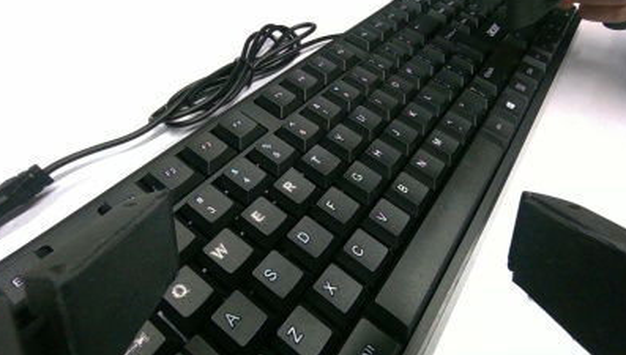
So which is further, the spot at <96, 51> or the spot at <242, 142>? Answer in a sentence. Answer: Out of the spot at <96, 51> and the spot at <242, 142>, the one further from the camera is the spot at <96, 51>.
From where this photo was taken, how far away is the spot at <96, 48>? Answer in a sentence. Answer: The spot at <96, 48> is at a depth of 0.218m.
camera to the spot at <393, 70> distance pls
Answer in a sentence. Answer: The estimated depth of the spot at <393, 70> from the camera is 0.208m.
I want to know how far the spot at <210, 314> is from the camera. Answer in a sentence. Answer: The depth at the spot at <210, 314> is 0.112m.
Is the spot at <473, 333> or is the spot at <306, 127> the farther one from the camera? Answer in a sentence. Answer: Between the spot at <473, 333> and the spot at <306, 127>, the greater distance from the camera belongs to the spot at <306, 127>.
I'd like to know the distance between the spot at <210, 314> and the spot at <306, 127>. Answer in a sentence. Answer: Going straight from the spot at <210, 314> to the spot at <306, 127> covers 0.092m.
